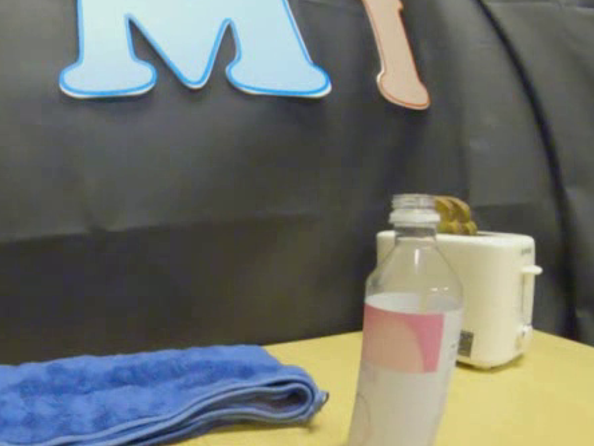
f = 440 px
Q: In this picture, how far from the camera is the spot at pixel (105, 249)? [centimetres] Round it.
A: 48 cm
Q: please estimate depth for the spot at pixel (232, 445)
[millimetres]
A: 309 mm
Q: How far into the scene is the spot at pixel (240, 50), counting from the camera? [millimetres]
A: 576 mm
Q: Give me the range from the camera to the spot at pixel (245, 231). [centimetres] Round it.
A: 57 cm
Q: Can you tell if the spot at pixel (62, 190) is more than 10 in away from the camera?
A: yes
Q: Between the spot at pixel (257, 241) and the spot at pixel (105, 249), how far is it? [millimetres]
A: 203 mm
